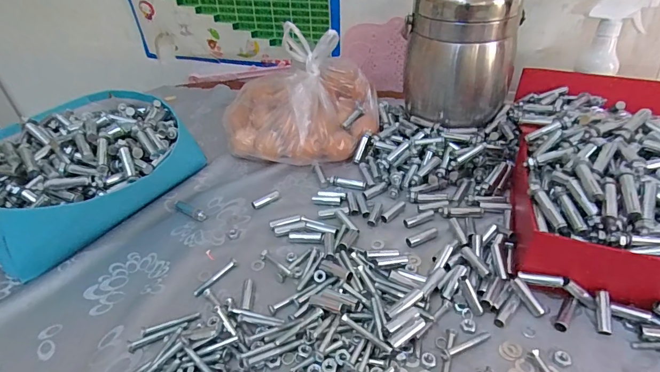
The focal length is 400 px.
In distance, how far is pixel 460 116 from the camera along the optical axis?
2.001ft

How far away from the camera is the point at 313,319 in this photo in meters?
0.38

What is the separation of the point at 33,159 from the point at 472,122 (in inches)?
23.08

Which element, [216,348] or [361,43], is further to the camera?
[361,43]

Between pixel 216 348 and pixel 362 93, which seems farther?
pixel 362 93

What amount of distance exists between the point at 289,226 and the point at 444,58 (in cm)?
33.5

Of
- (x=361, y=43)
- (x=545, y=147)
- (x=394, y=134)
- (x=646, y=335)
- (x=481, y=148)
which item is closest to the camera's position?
(x=646, y=335)

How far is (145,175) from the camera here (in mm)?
476

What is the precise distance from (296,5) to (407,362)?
66.3 cm

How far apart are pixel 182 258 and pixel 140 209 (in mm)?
115

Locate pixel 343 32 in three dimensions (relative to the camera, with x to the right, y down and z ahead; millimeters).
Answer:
(25, -298, 771)

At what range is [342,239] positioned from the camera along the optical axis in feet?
1.51

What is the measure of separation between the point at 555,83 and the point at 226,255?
0.56 meters

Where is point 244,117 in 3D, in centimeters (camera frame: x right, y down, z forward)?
(-13.5, -10.8, 62.4)

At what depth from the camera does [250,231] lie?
50.0 centimetres

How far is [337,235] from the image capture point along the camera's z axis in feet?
1.53

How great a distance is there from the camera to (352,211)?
0.51m

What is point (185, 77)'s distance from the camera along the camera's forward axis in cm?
92.9

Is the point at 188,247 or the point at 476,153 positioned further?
the point at 476,153

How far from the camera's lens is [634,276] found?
1.234ft

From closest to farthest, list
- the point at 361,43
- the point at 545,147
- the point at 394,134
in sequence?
the point at 545,147
the point at 394,134
the point at 361,43

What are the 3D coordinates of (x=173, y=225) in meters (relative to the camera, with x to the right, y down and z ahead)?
(-0.204, 0.051, 0.517)

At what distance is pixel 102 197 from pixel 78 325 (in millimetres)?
139
